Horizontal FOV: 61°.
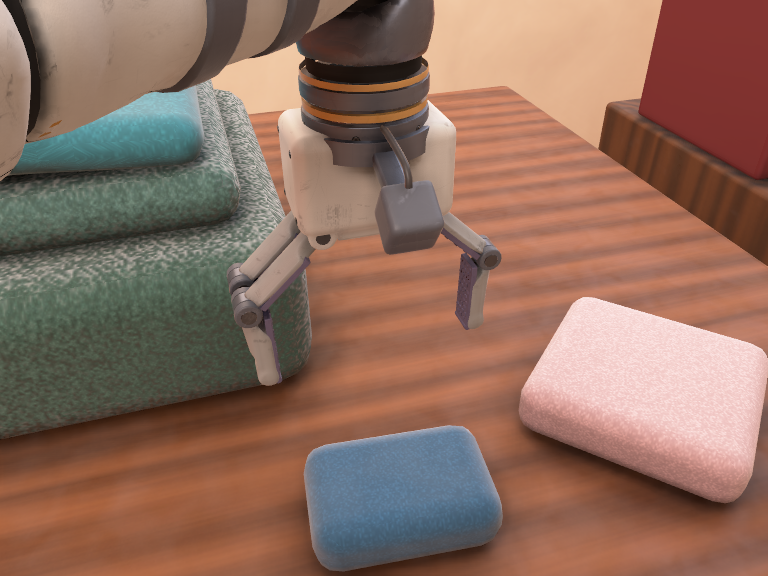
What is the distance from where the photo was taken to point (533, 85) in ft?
8.11

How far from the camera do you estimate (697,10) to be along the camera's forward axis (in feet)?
3.11

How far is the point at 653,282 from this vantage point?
0.71 meters

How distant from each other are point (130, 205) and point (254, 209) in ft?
0.34

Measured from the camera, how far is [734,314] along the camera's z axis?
661 millimetres

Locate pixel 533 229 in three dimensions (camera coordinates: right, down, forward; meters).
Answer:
(0.184, -0.072, 0.805)

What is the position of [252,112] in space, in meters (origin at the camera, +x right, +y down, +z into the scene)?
(-0.447, -0.597, 2.219)

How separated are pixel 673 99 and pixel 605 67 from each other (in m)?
1.64

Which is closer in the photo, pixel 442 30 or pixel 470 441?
pixel 470 441

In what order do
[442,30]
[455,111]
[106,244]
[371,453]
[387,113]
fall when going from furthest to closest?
[442,30], [455,111], [106,244], [371,453], [387,113]

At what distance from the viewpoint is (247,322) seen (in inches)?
13.75

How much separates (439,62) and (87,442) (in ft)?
6.75

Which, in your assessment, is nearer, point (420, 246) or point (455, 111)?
point (420, 246)

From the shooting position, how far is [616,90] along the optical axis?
8.506ft

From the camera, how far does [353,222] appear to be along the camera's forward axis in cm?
33.1

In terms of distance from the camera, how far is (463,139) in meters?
1.04

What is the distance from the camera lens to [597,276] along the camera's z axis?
719 millimetres

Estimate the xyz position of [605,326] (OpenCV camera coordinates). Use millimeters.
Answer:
(192, 33, 567)

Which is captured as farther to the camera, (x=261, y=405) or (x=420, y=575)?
(x=261, y=405)

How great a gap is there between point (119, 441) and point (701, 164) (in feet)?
2.90

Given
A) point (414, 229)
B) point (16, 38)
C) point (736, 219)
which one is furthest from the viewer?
point (736, 219)

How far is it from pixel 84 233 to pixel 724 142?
0.86 meters

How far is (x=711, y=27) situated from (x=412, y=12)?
836 millimetres
